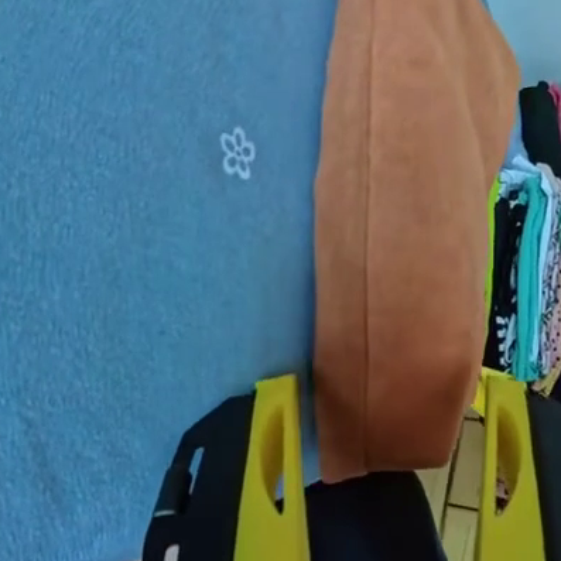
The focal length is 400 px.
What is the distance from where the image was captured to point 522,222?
25.65 inches

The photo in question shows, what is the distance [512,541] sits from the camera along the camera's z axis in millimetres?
54

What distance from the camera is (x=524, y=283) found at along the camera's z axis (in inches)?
24.25

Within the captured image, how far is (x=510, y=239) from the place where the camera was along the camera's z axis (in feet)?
2.150

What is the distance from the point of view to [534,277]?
0.607 m

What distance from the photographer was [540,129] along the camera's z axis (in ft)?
3.466
